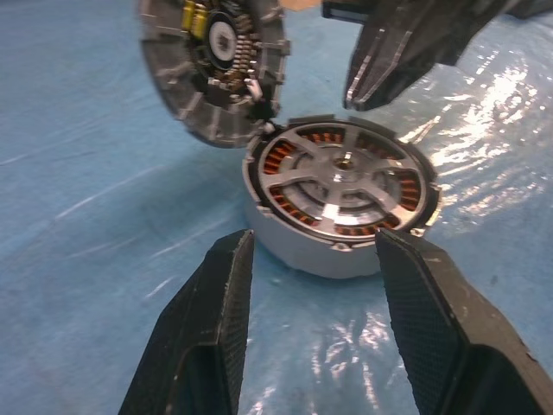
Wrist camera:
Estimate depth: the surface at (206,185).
197 mm.
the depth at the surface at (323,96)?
275 mm.
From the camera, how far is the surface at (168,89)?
122 mm.
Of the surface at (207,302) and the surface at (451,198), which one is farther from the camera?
The surface at (451,198).
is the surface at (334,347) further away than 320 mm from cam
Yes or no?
No.
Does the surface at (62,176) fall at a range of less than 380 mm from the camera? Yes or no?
Yes.
